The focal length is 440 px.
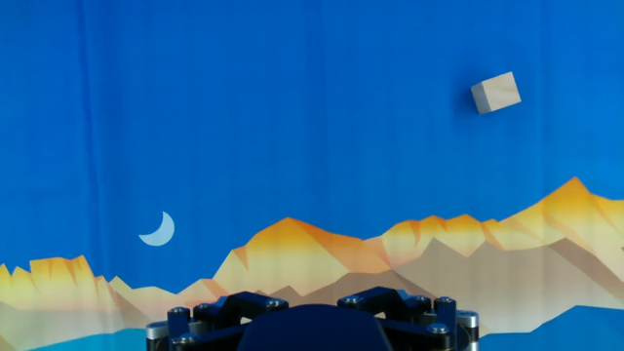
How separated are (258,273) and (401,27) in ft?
0.948

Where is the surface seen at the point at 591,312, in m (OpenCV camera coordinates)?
(0.284, 0.135, 0.454)

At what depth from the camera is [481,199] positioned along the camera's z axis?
452mm

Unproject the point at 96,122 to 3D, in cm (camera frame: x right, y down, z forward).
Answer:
(-22.2, -6.0, 44.7)

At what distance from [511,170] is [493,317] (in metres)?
0.152

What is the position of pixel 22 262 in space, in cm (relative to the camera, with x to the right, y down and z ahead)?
(-29.8, 8.2, 44.8)

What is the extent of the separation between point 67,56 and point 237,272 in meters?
0.278

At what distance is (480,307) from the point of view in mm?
453

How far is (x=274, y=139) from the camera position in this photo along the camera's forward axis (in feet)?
1.473

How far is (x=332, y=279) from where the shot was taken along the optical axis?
451mm

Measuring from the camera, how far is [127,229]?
449mm

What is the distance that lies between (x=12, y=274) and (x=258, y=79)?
32.0 cm

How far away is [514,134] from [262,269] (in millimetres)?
292

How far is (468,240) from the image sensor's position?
1.483 ft

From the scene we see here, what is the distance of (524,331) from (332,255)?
211mm

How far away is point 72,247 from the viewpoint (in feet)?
1.470

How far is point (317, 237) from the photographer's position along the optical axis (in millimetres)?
451

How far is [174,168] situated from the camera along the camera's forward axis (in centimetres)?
44.8
